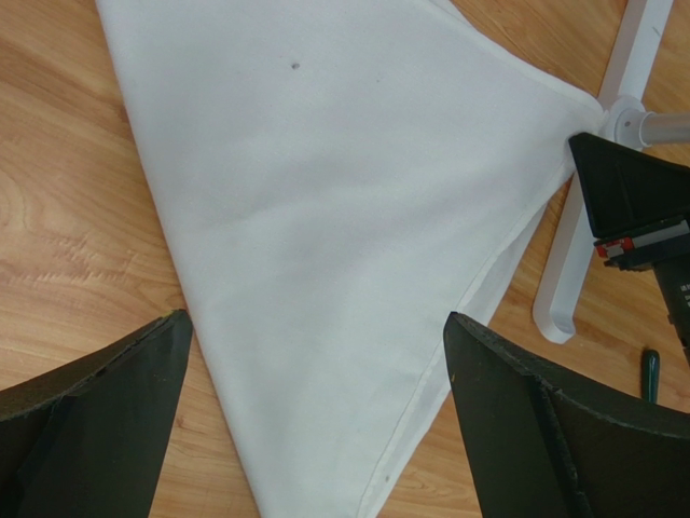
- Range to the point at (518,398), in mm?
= 96
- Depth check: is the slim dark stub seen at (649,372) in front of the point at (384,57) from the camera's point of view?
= No
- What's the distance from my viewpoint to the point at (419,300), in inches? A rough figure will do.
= 15
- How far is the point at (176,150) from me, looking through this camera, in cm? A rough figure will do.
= 28
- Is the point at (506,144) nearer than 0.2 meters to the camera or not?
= No
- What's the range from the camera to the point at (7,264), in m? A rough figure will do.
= 0.25
